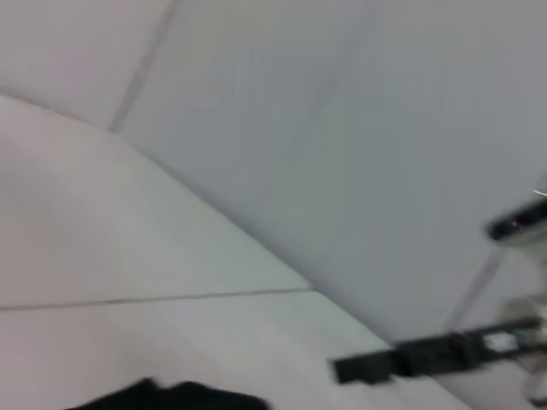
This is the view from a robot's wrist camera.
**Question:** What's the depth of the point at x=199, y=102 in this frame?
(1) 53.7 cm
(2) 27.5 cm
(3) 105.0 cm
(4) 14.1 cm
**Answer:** 3

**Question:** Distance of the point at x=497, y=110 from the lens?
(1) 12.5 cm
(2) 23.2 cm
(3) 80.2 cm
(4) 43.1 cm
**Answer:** 3

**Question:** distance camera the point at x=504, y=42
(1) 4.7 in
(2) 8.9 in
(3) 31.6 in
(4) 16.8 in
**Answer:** 3

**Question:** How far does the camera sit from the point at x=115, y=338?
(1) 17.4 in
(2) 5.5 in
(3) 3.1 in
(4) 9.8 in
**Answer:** 1

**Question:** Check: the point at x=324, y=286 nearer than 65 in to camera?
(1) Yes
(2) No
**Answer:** 1

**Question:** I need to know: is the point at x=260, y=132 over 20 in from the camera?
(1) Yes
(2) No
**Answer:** 1

